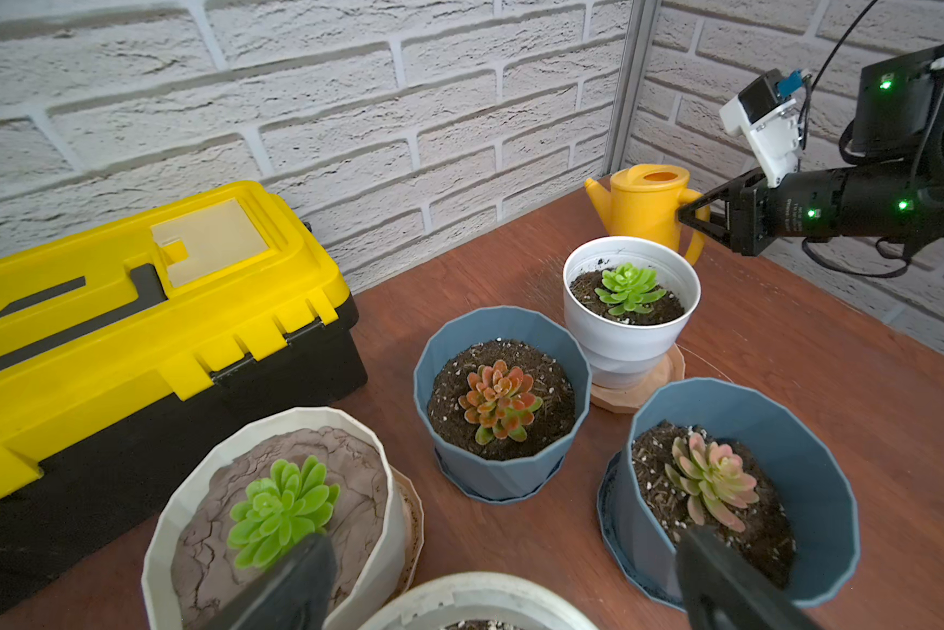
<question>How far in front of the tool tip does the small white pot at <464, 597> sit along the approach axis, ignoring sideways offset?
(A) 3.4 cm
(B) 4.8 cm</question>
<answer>(B)</answer>
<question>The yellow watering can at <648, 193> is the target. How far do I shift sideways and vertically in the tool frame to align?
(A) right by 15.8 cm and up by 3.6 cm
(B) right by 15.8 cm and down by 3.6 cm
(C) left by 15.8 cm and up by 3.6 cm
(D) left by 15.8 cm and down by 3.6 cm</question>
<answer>(A)</answer>
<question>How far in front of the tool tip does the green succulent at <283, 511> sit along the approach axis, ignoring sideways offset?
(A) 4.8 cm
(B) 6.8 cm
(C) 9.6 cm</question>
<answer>(C)</answer>
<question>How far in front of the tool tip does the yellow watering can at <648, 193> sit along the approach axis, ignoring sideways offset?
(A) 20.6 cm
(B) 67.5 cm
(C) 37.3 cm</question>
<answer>(C)</answer>
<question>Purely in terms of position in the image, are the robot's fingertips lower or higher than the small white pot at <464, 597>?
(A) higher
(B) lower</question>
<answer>(A)</answer>
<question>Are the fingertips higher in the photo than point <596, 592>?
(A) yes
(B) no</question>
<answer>(A)</answer>
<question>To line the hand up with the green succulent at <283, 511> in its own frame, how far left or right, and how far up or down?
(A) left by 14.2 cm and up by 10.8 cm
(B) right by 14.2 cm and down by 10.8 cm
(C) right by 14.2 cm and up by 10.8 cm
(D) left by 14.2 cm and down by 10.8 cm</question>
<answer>(D)</answer>
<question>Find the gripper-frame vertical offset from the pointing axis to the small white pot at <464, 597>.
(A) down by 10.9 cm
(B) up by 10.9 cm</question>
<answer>(A)</answer>
